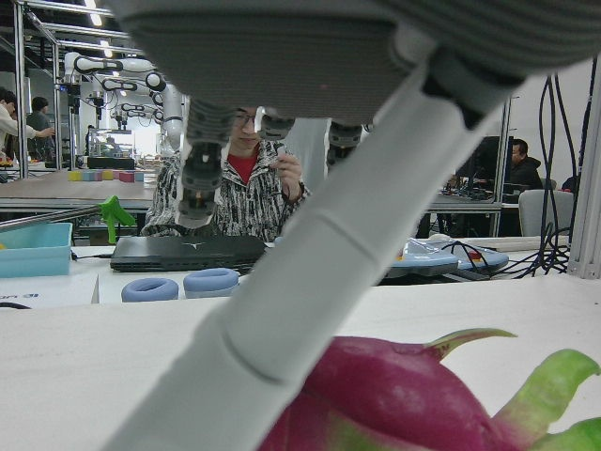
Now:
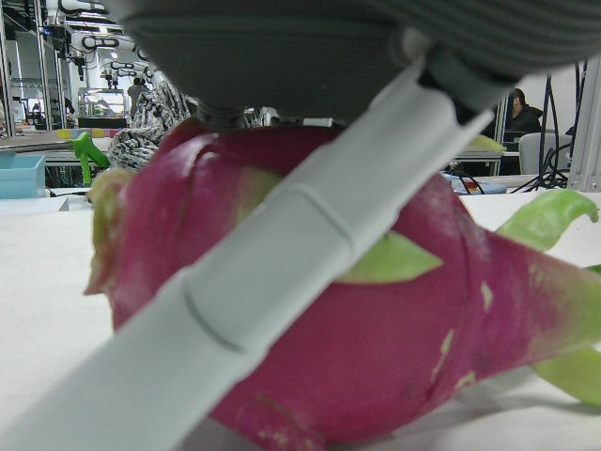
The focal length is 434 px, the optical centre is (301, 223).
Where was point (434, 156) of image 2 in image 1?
moved
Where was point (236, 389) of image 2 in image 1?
out of view
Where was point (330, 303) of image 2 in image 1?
out of view
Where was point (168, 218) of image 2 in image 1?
out of view
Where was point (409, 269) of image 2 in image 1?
out of view
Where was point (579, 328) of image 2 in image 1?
out of view
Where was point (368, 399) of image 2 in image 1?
out of view
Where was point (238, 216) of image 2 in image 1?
out of view
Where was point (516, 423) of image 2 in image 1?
out of view
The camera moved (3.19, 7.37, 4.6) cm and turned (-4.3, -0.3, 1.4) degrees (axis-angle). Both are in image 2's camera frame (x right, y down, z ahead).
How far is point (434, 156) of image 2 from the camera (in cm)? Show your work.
Match in image 1: it moved, so can't triangulate
Depth: about 7.2 cm
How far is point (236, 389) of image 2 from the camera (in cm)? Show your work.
Match in image 1: out of view, so can't triangulate
Depth: about 10.7 cm
